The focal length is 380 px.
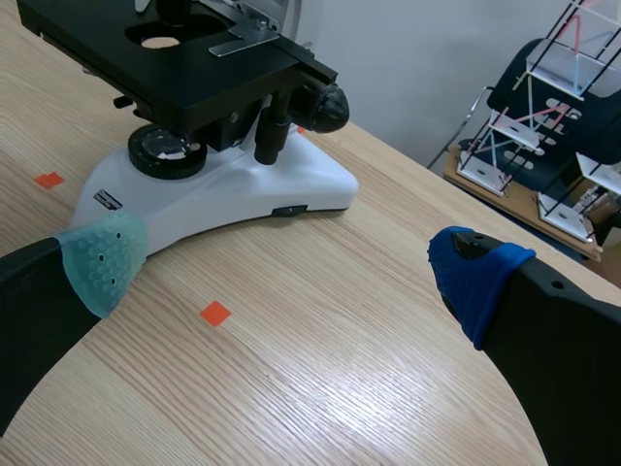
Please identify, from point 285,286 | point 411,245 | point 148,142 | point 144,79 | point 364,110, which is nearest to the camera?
point 144,79

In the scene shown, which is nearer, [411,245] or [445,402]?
[445,402]

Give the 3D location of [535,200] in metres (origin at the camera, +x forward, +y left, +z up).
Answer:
(1.276, -0.740, 0.103)

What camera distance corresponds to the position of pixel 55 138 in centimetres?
40.5

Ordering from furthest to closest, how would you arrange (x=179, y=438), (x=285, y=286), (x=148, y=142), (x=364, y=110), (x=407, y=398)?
(x=364, y=110)
(x=285, y=286)
(x=407, y=398)
(x=148, y=142)
(x=179, y=438)

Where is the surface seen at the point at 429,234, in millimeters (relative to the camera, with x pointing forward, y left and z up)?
(498, -148, -5)

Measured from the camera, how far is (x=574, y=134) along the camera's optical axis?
1.167 m

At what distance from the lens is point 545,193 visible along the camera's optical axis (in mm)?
1309

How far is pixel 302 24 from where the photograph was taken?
1.063 ft

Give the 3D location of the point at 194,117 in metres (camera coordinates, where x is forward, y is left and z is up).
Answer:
(0.210, 0.068, 0.063)

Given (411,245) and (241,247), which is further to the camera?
(411,245)

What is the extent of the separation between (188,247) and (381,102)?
4.304 ft

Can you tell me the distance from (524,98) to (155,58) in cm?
124.0

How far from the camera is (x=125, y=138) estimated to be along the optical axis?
1.434 feet

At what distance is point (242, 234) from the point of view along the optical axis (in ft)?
1.313

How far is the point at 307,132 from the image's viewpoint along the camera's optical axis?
0.564 metres

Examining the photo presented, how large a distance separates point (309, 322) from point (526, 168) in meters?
1.216

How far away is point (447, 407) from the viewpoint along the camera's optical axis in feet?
1.135

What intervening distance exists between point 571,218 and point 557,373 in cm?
144.6

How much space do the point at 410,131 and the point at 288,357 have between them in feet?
4.571

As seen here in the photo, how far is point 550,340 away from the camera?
0.076 metres

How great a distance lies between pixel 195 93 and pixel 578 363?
0.692ft

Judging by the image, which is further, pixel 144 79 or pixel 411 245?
pixel 411 245
